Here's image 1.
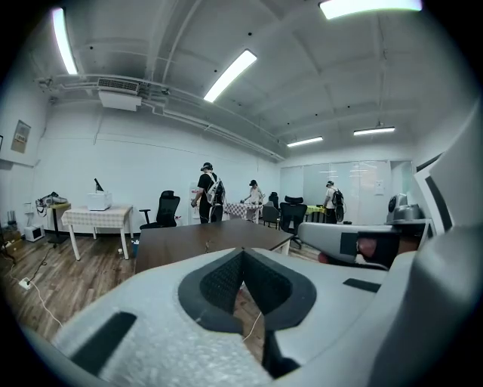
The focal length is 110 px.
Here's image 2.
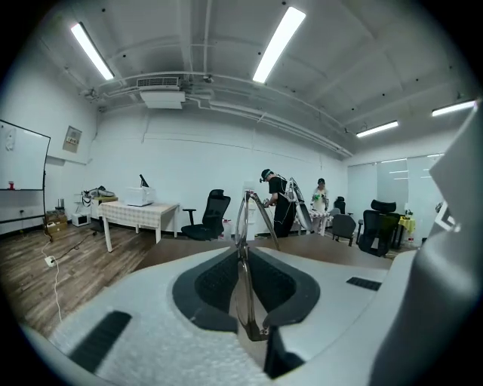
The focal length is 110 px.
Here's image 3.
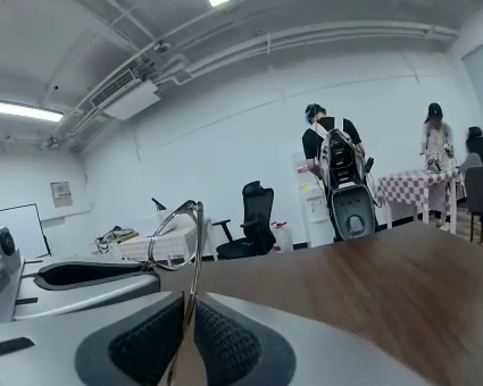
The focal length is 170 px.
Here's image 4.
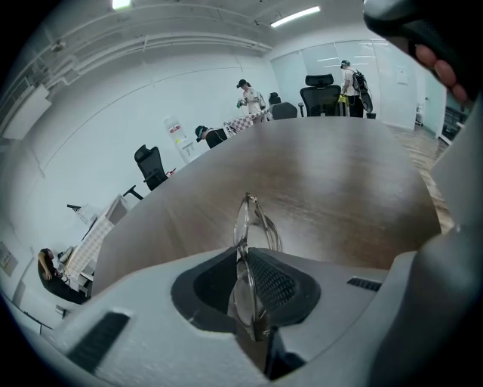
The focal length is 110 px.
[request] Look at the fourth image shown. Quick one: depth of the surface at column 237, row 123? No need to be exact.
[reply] Approximately 7ft.
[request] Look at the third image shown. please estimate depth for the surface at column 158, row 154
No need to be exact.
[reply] Approximately 9ft.
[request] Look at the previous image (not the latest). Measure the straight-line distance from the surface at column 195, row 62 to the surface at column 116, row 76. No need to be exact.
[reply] Approximately 4ft.
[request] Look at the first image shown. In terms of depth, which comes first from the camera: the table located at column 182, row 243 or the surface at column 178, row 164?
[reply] The table located at column 182, row 243.
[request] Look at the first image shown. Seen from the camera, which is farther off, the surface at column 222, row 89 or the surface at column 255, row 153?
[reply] The surface at column 255, row 153.
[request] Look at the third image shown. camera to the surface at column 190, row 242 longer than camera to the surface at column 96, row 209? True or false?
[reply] False.
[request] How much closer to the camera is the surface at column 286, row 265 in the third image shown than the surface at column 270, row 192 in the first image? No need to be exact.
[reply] 15ft.
